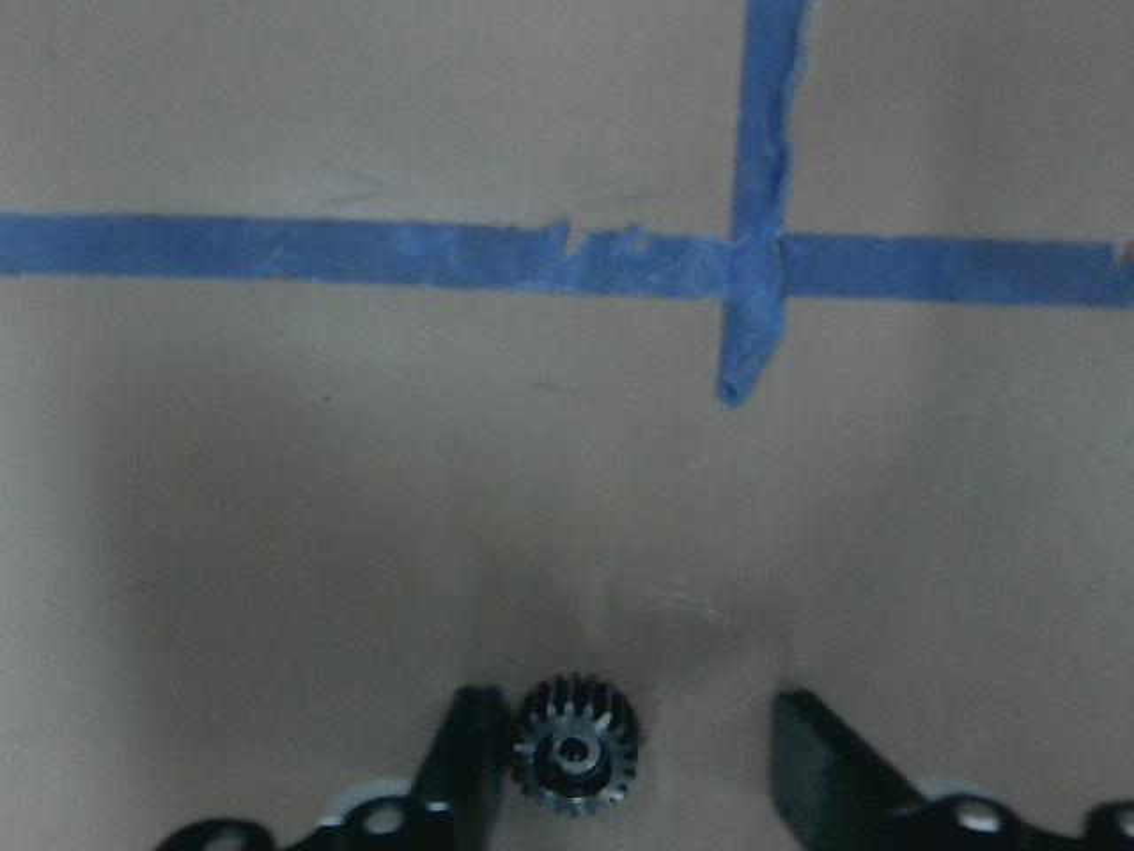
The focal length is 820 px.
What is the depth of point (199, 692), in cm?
14.8
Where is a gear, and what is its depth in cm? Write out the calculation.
Pixel: (576, 740)
Endpoints: (575, 676), (575, 814)
Size in the image = 814 - 676 = 138 px
Physical size ~ 2.3 cm
Distance from the camera = focal length * physical size / size in the image = 820 * 2.3 / 138 = 13.7 cm
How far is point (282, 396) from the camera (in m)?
0.136
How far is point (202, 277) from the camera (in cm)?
13.2
